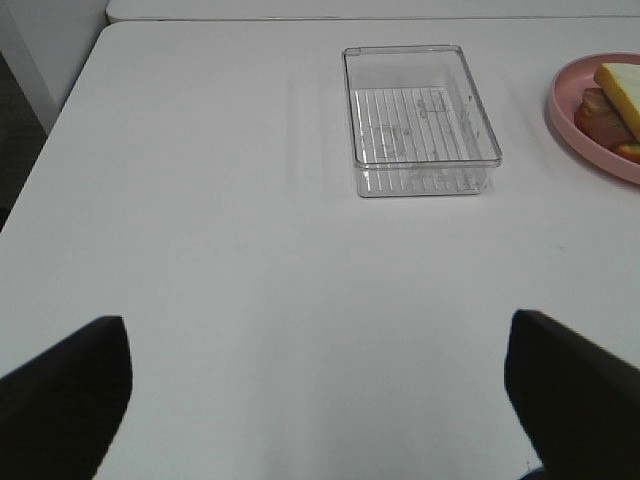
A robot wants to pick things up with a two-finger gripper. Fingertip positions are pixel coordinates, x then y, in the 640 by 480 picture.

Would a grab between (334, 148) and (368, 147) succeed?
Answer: Yes

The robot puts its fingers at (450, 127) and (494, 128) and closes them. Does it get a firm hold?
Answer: Yes

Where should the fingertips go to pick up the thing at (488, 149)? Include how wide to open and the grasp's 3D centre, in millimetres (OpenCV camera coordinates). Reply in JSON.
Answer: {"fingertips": [[439, 105], [487, 102]], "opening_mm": 53, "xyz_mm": [157, -123, 536]}

